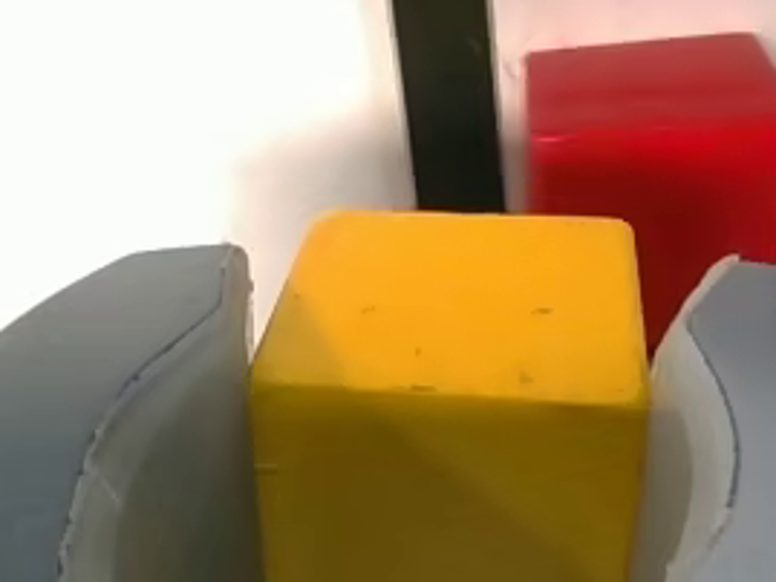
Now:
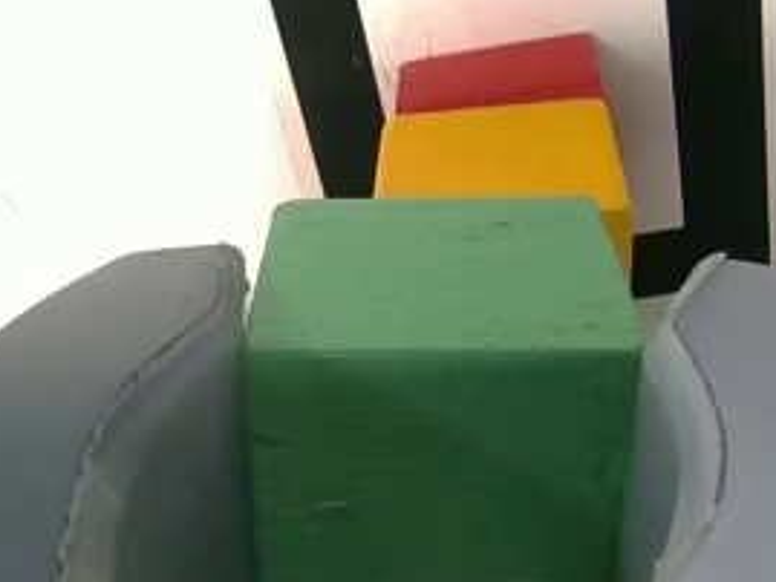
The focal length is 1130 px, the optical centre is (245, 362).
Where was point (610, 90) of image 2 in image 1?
[766, 104]
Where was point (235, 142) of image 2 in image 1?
[318, 132]
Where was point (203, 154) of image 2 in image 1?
[279, 143]
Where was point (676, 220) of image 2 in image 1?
out of view
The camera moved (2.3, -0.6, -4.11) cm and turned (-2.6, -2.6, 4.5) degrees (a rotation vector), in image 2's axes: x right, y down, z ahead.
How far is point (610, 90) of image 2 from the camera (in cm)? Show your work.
Same point in image 1: (766, 104)
Lens distortion: small
Without the rotation = (766, 104) rotated by (2.6, 2.6, -4.5) degrees = (812, -1)
Parallax in x = 812 - 610 = 202 px
Pixels from centre = 812 - 245 = 567 px
Depth = (focal length * move right - pixels from centre * move ahead) / parallax = (1130 * 2.3 - 567 * (-4.11)) / 202 = (2599 - (-2330.37)) / 202 = 4929.37 / 202 = 24.4 cm
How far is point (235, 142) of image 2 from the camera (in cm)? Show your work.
Same point in image 1: (318, 132)
Lens distortion: small
Without the rotation = (318, 132) rotated by (2.6, 2.6, -4.5) degrees = (350, 70)
Parallax in x = 350 - 235 = 115 px
Pixels from centre = 350 - 245 = 105 px
Depth = (focal length * move right - pixels from centre * move ahead) / parallax = (1130 * 2.3 - 105 * (-4.11)) / 115 = (2599 - (-431.55)) / 115 = 3030.55 / 115 = 26.4 cm
